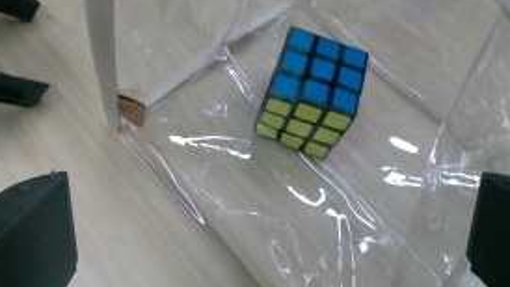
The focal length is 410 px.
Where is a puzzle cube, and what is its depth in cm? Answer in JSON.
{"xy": [309, 105], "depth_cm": 24.8}
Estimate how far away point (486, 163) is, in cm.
29.9
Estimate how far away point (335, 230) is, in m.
0.275
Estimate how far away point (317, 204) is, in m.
0.283
